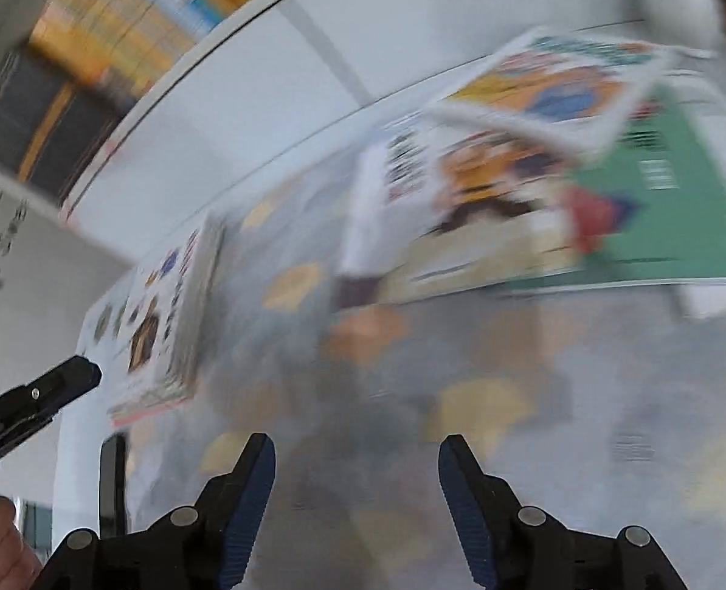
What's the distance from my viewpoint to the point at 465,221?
239 mm.

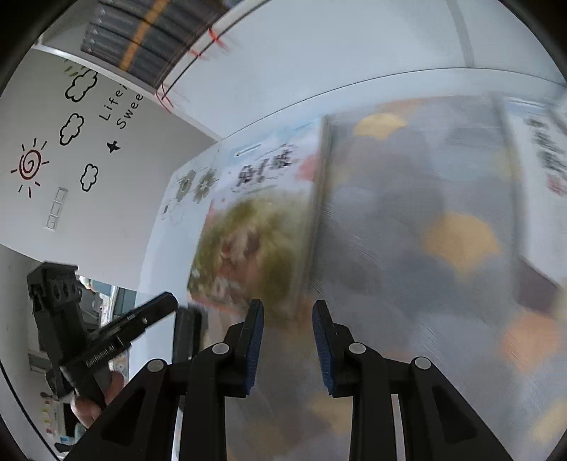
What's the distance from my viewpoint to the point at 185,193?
447 mm.

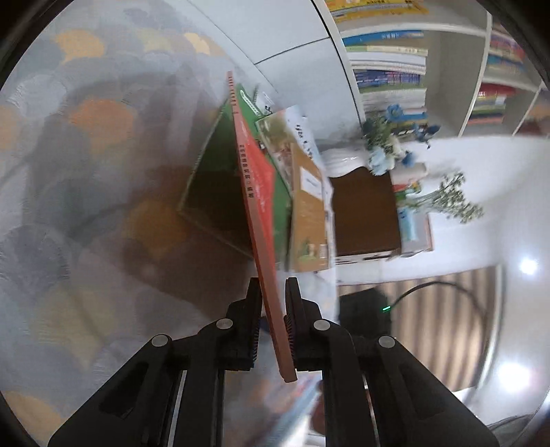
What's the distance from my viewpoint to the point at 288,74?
381 mm.

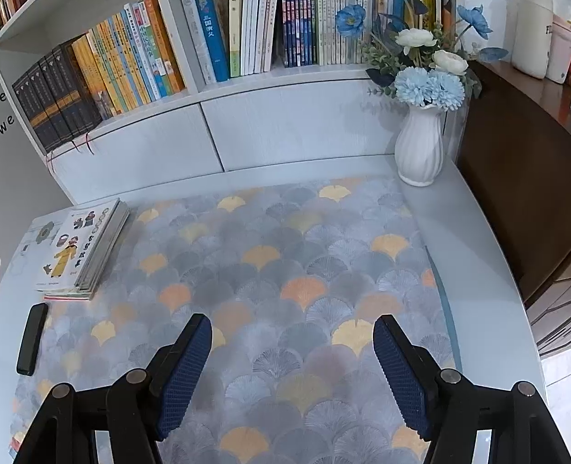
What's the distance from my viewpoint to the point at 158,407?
61 mm.

